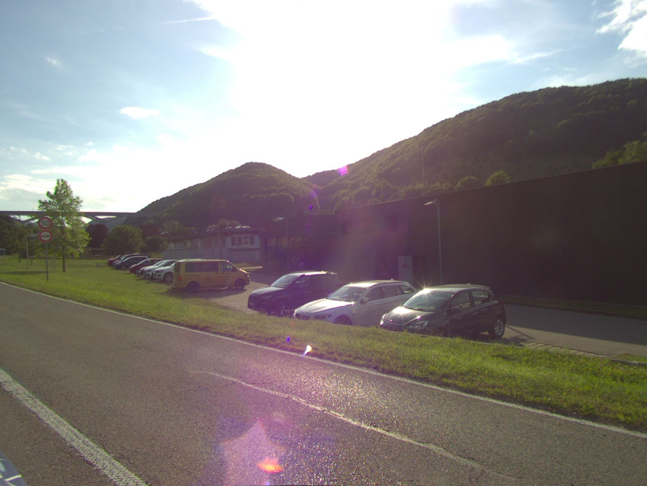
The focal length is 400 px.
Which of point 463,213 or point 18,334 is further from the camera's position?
point 463,213

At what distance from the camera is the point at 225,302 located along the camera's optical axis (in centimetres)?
2058

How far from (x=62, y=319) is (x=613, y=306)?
18654 millimetres

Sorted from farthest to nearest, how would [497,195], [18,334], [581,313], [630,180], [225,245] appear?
[225,245] > [497,195] > [630,180] > [581,313] > [18,334]

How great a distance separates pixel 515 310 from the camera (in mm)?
16509

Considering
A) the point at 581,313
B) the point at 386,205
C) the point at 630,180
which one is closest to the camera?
the point at 581,313

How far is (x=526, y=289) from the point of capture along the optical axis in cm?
2074

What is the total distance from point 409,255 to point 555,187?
9780 millimetres

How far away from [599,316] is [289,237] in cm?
2831

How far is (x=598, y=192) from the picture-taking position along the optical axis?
17997 millimetres

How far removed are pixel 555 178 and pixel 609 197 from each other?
2400 mm

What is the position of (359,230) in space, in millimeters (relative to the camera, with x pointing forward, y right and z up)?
(31085, 2707, 908)

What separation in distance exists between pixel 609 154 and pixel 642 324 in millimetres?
57909

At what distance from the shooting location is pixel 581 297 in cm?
1870

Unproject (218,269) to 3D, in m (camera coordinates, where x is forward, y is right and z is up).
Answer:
(24.77, -6.52, -1.61)

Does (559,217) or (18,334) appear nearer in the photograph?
(18,334)

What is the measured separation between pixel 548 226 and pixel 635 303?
4.54 metres

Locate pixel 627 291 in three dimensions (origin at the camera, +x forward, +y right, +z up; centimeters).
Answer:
(1732, 1244, -195)

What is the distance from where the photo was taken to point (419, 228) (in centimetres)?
2628

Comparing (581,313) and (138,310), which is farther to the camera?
(581,313)

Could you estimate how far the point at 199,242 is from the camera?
237 feet

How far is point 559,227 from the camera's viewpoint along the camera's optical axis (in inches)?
761

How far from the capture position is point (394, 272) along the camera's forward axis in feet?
92.7
